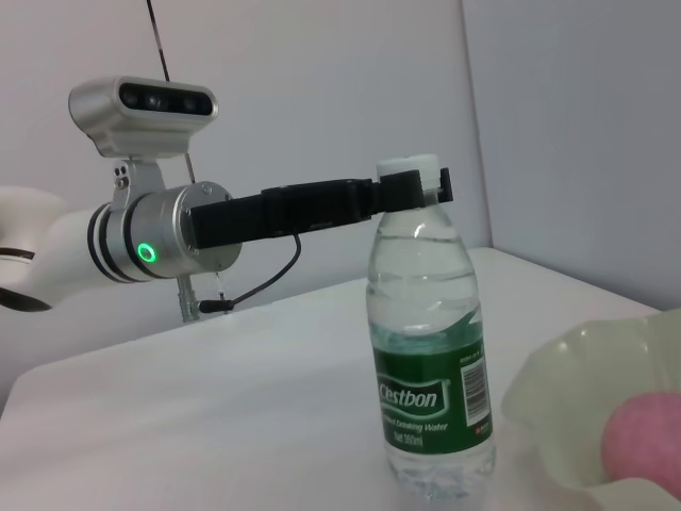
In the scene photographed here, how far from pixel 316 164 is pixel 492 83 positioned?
0.233 m

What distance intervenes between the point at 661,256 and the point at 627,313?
63mm

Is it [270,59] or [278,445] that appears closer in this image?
[278,445]

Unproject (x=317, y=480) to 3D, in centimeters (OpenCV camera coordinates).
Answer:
(-2.0, 15.1, 43.8)

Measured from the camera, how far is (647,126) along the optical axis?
0.586m

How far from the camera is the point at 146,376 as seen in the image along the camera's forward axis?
0.652 m

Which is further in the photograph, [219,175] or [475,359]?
[219,175]

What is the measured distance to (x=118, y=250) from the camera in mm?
374

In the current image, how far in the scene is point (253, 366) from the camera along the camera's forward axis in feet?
2.072

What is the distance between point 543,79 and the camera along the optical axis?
69.3 cm

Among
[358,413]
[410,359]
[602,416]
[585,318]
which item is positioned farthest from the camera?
[585,318]

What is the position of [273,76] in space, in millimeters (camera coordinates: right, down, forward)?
(-86, -213, 759)

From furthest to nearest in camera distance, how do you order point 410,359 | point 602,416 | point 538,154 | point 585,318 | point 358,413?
point 538,154, point 585,318, point 358,413, point 602,416, point 410,359

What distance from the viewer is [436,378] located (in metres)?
0.351

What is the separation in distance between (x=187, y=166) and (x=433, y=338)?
500 mm

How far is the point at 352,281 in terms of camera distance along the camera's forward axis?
33.03 inches

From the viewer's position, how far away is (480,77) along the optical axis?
0.799 m

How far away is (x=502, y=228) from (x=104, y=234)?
1.902 ft

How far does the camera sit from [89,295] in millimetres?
755

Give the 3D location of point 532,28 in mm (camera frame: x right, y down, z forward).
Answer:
(195, -242, 687)

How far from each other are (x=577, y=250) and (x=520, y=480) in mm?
380

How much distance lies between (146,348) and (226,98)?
30.0cm

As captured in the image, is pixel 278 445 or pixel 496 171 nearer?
pixel 278 445
